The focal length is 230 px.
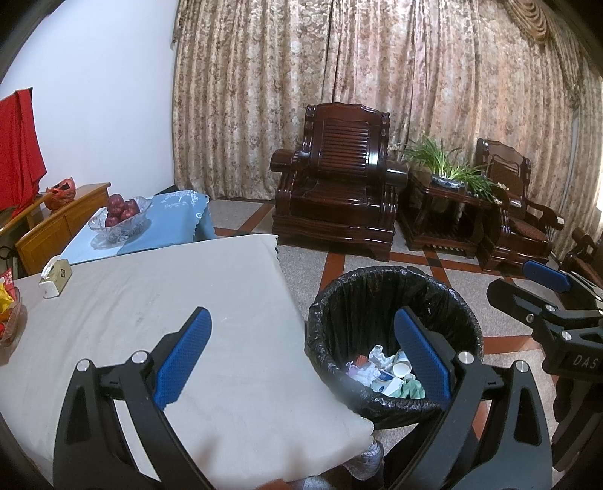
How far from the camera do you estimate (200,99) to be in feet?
6.188

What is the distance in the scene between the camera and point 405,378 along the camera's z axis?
45.0cm

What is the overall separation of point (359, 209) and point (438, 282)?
0.953 metres

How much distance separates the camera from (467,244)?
149.3cm

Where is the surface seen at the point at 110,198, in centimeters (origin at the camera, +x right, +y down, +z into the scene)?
(-65.3, -16.5, 57.0)

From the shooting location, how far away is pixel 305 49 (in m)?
1.510

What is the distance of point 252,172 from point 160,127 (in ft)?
3.924

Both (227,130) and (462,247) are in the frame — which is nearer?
(462,247)

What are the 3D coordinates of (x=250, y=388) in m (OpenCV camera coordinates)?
(-0.078, 0.205, 0.288)

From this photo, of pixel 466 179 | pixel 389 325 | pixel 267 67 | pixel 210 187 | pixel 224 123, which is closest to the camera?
pixel 389 325

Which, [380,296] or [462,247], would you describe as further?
[462,247]

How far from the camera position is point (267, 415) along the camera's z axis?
0.828 ft

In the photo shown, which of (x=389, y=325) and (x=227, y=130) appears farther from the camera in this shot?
(x=227, y=130)

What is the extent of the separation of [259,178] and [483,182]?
206.2 centimetres

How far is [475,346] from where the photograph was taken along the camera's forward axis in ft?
1.022

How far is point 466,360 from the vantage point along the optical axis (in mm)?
61

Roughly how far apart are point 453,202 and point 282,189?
1.667 m

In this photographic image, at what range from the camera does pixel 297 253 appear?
1.507 meters

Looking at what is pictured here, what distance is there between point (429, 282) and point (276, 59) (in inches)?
87.99

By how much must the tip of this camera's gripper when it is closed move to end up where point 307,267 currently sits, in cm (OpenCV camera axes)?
(2.3, 8.3, 125.3)

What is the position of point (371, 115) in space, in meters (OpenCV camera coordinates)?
(0.554, -1.075, 1.622)

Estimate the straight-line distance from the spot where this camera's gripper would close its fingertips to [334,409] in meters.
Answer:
0.235

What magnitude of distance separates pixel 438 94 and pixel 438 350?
7.420ft

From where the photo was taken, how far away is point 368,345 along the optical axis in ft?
1.802

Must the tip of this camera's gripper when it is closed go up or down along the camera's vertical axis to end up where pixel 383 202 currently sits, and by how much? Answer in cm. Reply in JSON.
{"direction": "up", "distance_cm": 30.6}

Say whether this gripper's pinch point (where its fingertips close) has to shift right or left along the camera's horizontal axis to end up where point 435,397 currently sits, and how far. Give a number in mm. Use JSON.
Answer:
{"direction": "right", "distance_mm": 48}

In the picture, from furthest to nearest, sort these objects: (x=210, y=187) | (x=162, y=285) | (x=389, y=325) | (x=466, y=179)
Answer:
(x=210, y=187) → (x=466, y=179) → (x=389, y=325) → (x=162, y=285)
